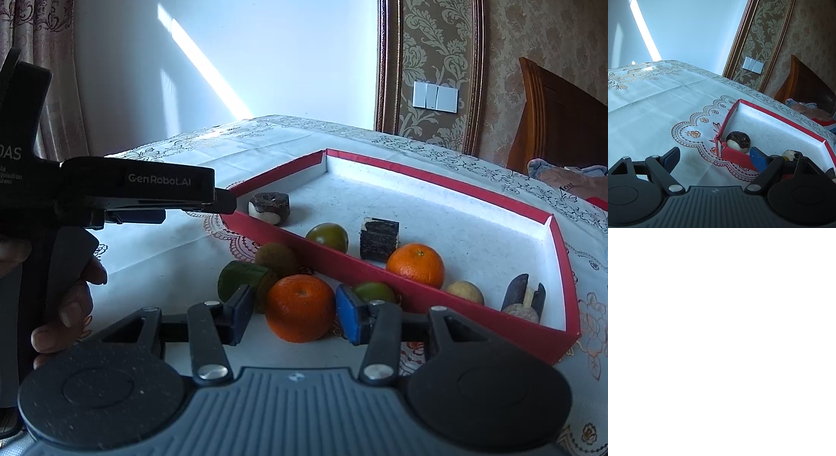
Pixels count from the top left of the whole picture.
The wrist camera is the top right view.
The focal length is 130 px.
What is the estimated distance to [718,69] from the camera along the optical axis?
887mm

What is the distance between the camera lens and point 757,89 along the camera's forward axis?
1077 millimetres

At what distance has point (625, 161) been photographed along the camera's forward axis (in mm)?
75

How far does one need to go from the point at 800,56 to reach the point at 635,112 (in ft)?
4.839

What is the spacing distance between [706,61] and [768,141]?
2.404 ft

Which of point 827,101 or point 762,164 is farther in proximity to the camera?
point 827,101

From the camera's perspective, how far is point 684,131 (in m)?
0.223

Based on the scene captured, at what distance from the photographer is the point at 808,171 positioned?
3.08 inches

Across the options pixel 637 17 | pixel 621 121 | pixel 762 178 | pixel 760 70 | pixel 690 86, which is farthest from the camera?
pixel 760 70

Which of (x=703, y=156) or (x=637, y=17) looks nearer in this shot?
(x=703, y=156)

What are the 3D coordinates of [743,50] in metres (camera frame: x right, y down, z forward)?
(0.152, -0.438, 0.841)

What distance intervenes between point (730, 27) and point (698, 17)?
0.720 ft

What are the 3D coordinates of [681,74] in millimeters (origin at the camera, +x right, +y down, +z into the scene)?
(-158, -155, 487)

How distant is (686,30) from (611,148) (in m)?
0.808

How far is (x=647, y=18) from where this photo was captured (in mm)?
563

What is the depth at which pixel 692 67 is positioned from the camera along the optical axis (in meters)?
0.653

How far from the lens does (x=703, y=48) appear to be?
79.3 cm

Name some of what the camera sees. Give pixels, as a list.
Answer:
- lace tablecloth [636,109]
